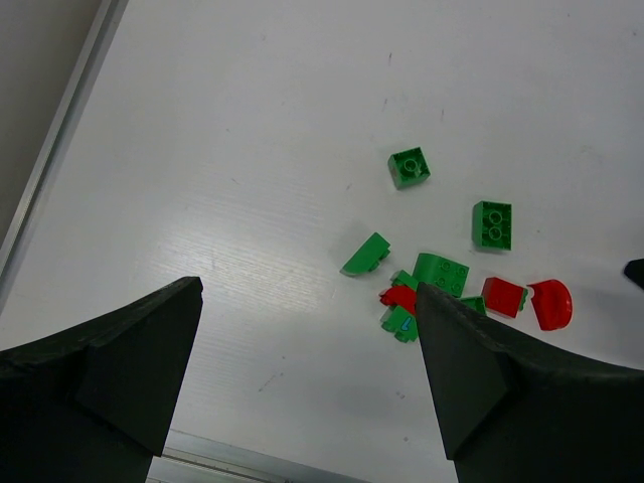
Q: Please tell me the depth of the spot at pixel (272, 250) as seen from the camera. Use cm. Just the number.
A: 39.3
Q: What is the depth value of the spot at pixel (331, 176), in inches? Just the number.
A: 16.1
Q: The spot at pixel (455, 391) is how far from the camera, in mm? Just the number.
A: 104
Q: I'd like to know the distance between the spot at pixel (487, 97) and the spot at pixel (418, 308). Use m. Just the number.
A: 0.376
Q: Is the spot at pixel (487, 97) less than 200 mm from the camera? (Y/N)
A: N
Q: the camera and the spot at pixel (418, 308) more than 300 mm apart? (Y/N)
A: N
